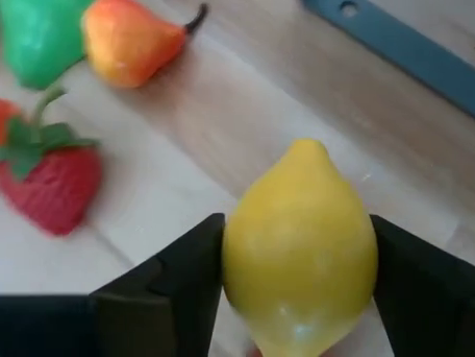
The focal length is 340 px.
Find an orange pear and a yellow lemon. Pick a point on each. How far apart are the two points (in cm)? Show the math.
Orange pear: pixel (132, 39), depth ≈ 11.6 cm
Yellow lemon: pixel (300, 241), depth ≈ 8.0 cm
Offset in the image plane ≈ 8.2 cm
Depth offset = 11.6 − 8.0 = 3.6 cm
Distance = √(offset in the image plane² + depth offset²) = √(8.2² + 3.6²) = 9.0 cm
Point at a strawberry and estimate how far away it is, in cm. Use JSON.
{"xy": [48, 174], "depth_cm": 10.9}
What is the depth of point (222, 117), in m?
0.13
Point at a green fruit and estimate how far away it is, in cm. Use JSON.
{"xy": [44, 23], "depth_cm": 13.0}
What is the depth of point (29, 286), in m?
0.13
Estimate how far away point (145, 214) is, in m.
0.13
